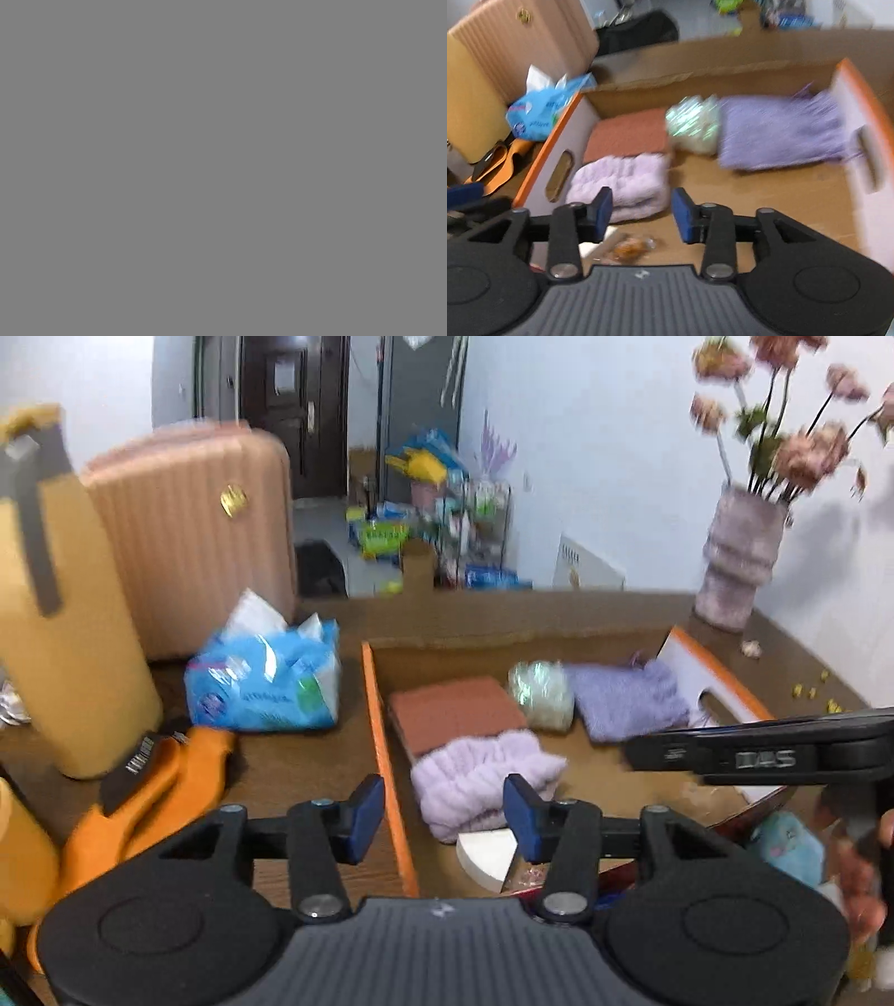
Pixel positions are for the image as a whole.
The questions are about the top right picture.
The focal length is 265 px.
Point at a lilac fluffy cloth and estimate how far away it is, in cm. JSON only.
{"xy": [622, 187], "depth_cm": 24.5}
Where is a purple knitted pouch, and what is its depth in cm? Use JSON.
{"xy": [781, 134], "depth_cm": 23.5}
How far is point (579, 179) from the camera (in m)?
0.268
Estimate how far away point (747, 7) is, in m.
1.834
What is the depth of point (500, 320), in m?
0.034
